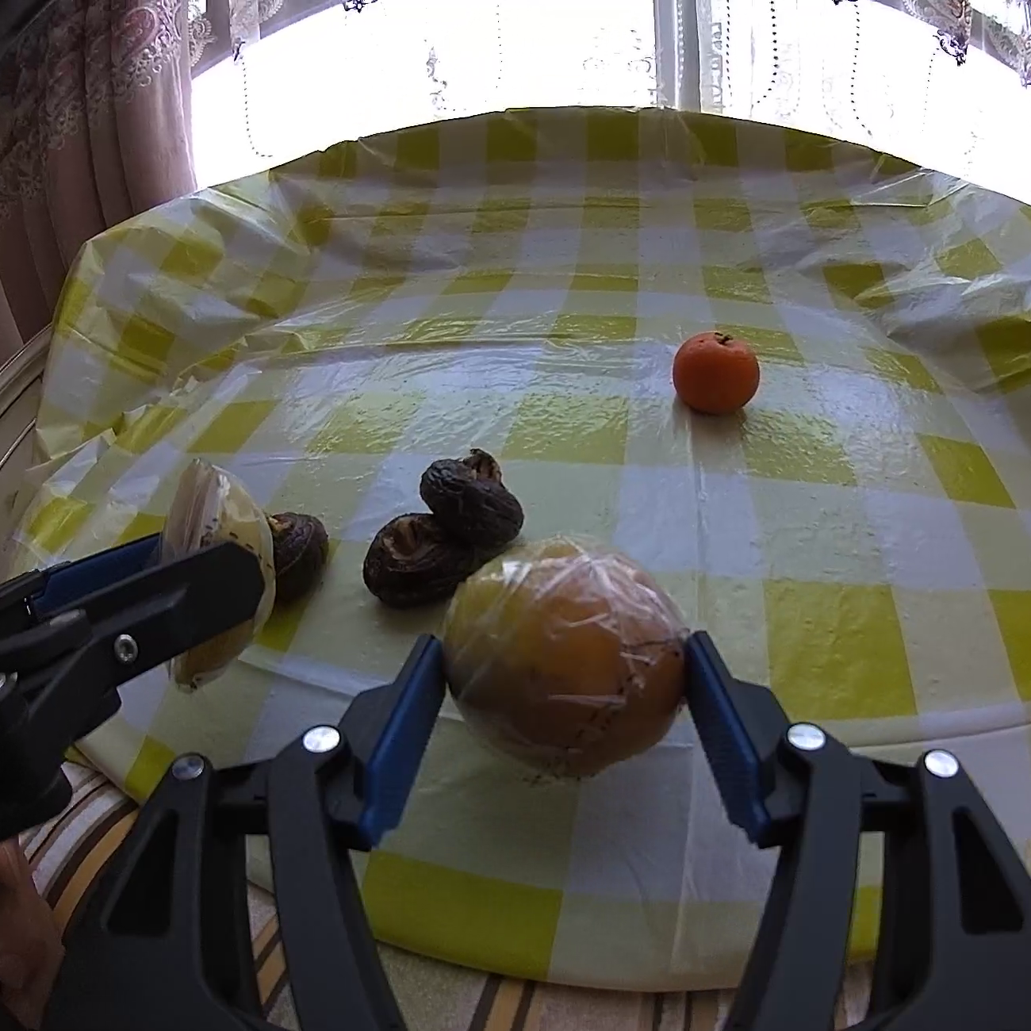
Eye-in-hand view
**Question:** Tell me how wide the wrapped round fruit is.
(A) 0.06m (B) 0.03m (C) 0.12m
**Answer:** A

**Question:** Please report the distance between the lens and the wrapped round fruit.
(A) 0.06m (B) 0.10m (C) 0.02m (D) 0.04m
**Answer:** B

